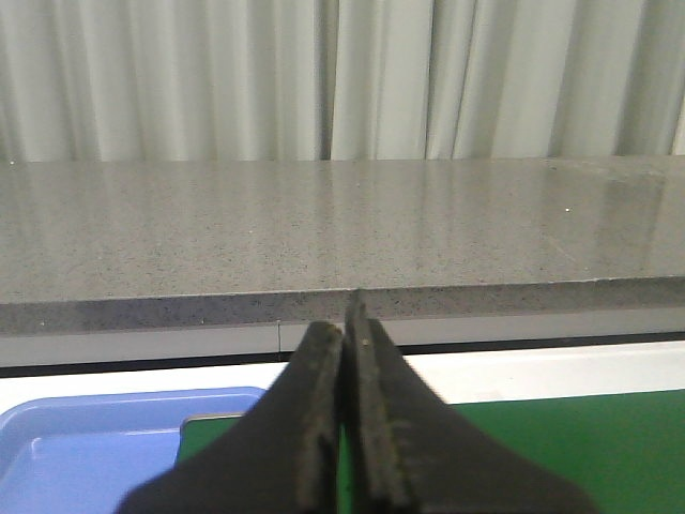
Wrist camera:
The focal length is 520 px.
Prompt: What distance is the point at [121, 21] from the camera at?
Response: About 41.3 in.

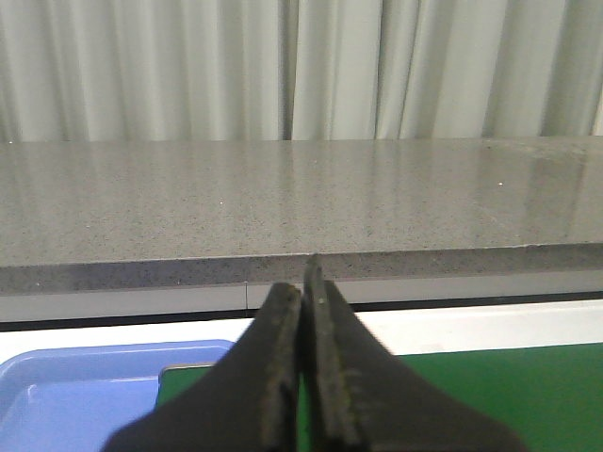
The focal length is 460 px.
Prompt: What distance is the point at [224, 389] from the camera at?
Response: About 2.8 in.

